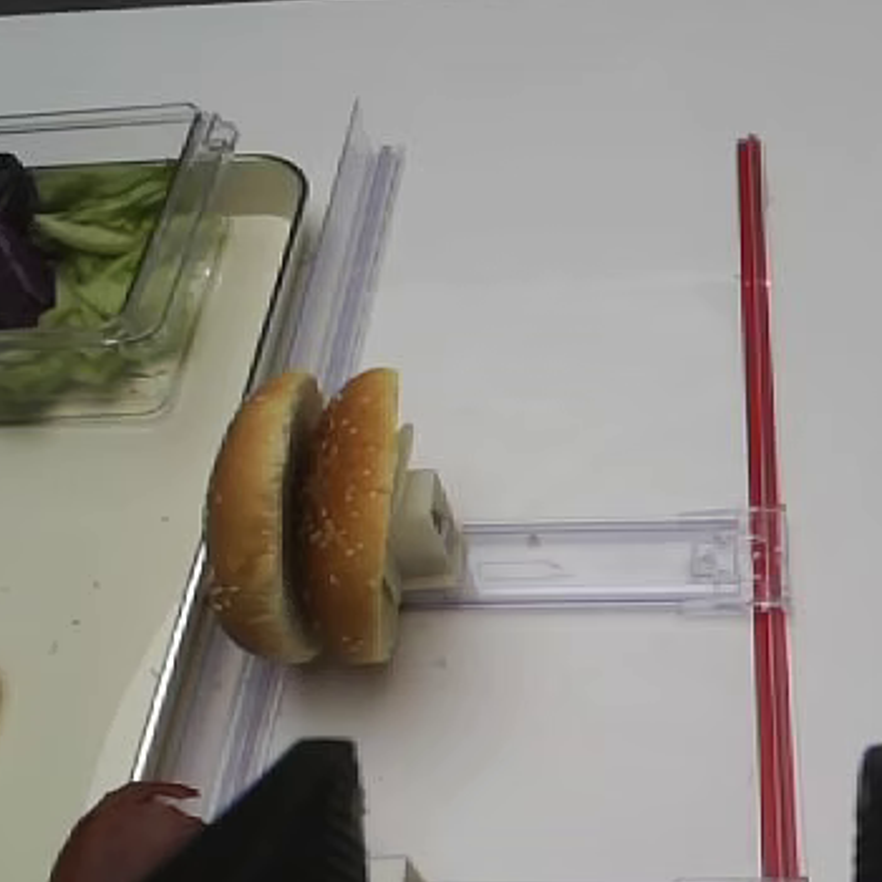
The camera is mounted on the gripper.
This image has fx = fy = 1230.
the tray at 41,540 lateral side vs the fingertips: left
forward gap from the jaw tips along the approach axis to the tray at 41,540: 0.307m
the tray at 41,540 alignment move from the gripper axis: 0.202m to the left, 0.103m down
